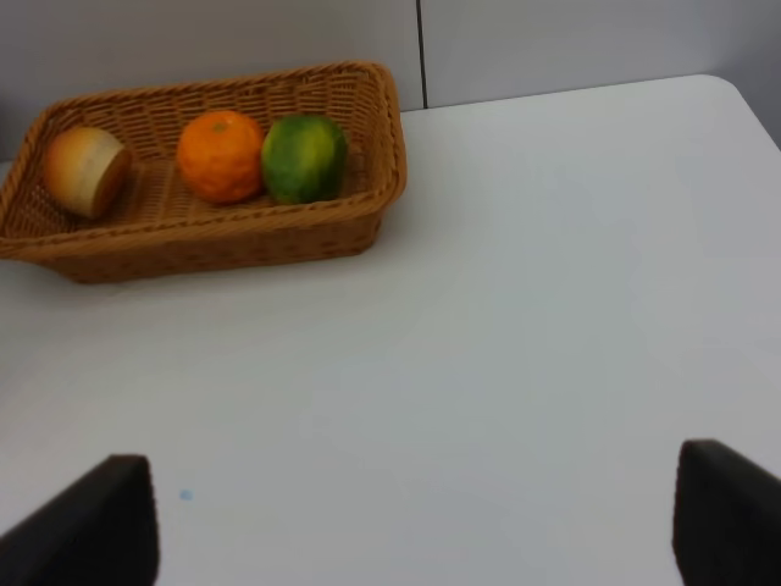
Query: Sideways adjustment for the tan basket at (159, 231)? Report lengths in metres.
Result: 0.160 to the left
Query: Compute the depth of the tan basket in camera coordinates. Report lengths in metres. Digits only.
Result: 0.503
